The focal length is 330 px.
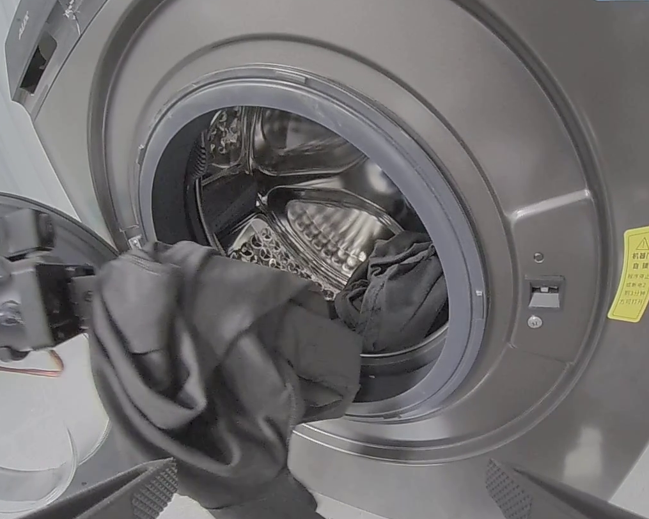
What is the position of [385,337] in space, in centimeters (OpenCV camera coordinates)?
(6.9, 8.6, 36.4)

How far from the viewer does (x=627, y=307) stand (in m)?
0.133

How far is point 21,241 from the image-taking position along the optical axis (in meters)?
0.177

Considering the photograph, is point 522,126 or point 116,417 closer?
point 522,126

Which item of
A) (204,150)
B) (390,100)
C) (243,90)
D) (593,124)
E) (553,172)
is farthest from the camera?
(204,150)

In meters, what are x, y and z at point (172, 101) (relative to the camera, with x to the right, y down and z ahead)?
(-0.104, -0.112, 0.211)

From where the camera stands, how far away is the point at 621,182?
11.4cm

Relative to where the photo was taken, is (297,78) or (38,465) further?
(38,465)

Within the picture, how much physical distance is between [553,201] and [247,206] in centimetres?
51.7

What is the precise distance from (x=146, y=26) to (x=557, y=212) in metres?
0.271

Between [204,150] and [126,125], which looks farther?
[204,150]

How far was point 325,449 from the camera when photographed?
1.269 ft

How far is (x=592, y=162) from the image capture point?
0.118 meters

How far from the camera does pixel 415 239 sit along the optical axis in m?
0.436

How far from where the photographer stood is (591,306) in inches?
5.80

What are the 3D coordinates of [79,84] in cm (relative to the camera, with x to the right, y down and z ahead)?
(-21.5, -16.2, 23.9)

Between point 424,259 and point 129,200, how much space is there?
0.345 m

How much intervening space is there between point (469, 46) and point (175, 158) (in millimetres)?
238

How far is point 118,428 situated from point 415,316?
302 mm

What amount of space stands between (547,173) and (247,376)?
0.628 ft

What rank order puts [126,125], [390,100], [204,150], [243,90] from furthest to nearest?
[204,150], [126,125], [243,90], [390,100]

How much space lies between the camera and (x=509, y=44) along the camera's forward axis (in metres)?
0.114

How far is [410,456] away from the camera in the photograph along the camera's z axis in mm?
303
